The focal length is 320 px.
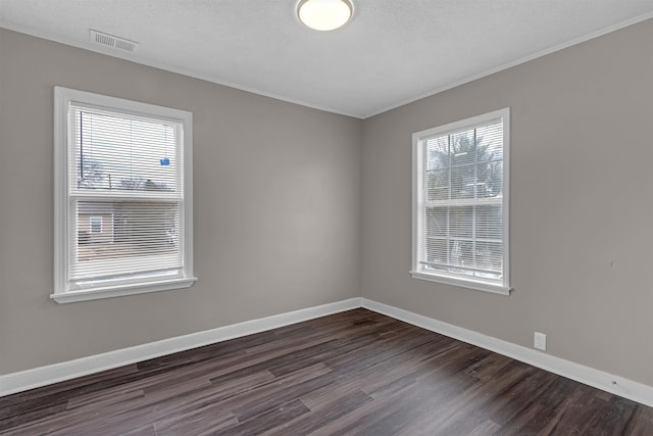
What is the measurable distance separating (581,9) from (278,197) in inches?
117

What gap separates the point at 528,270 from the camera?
2.83m

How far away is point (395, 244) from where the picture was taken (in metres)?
4.05

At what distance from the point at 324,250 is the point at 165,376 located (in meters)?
2.19

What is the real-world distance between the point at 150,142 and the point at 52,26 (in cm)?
100

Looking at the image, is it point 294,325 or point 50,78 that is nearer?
point 50,78

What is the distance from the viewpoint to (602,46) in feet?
7.91

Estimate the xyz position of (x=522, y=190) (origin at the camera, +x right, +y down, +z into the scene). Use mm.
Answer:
(1731, -243, 2846)

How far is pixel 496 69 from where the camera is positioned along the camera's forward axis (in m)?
3.00

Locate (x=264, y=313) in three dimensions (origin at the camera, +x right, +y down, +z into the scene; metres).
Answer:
(-0.69, 1.08, 3.63)

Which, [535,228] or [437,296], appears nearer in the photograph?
[535,228]

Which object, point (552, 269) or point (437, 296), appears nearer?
point (552, 269)

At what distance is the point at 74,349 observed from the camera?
2580mm

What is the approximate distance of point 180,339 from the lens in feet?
10.1

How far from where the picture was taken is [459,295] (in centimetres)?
335

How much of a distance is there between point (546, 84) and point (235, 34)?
256 cm

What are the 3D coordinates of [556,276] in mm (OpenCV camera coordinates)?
(1893, 478, 2656)

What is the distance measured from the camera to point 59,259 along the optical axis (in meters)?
2.51

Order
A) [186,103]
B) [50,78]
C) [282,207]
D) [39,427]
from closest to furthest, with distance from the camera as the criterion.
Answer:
[39,427], [50,78], [186,103], [282,207]

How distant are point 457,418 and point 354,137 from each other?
3.40 m

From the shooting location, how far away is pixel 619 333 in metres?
2.34

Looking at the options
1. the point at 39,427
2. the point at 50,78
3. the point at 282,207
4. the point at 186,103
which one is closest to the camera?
the point at 39,427

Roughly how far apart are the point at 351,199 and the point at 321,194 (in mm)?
516
